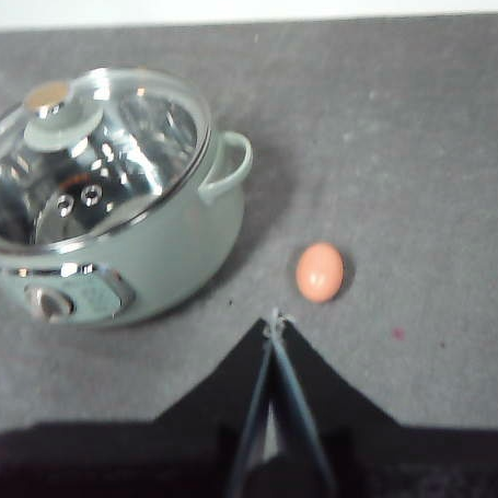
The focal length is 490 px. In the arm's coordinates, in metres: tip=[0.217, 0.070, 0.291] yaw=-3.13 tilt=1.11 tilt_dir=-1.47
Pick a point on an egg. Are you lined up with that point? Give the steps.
Egg: pixel (319, 269)
Going straight down, the gripper lands: below the image
Offset right in the image ~ 0.000 m
Offset up in the image ~ 0.197 m
Image right, in the arm's axes = (cos(yaw), sin(yaw)) = (cos(-3.13), sin(-3.13)) = (-1.000, -0.012)
Image up, in the arm's axes = (-sin(yaw), cos(yaw)) = (0.012, -1.000)
Move = offset right * image right + offset up * image up = 0.000 * (-1.000, -0.012) + 0.197 * (0.012, -1.000) = (0.002, -0.197) m
New position = tip + move = (0.217, 0.070) + (0.002, -0.197) = (0.219, -0.127) m
Length of the move = sqrt(0.002**2 + (-0.197)**2) = 0.197 m
Lined up (within 0.02 m)? 0.197 >= 0.02, so no
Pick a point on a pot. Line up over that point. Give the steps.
Pot: pixel (106, 213)
Going straight down, the gripper lands: below the image
Offset right in the image ~ -0.222 m
Offset up in the image ~ 0.296 m
Image right, in the arm's axes = (cos(yaw), sin(yaw)) = (cos(-3.13), sin(-3.13)) = (-1.000, -0.012)
Image up, in the arm's axes = (-sin(yaw), cos(yaw)) = (0.012, -1.000)
Move = offset right * image right + offset up * image up = -0.222 * (-1.000, -0.012) + 0.296 * (0.012, -1.000) = (0.226, -0.293) m
New position = tip + move = (0.217, 0.070) + (0.226, -0.293) = (0.443, -0.223) m
Length of the move = sqrt(0.226**2 + (-0.293)**2) = 0.370 m
Lined up before moving (within 0.02 m)? 0.370 >= 0.02, so no
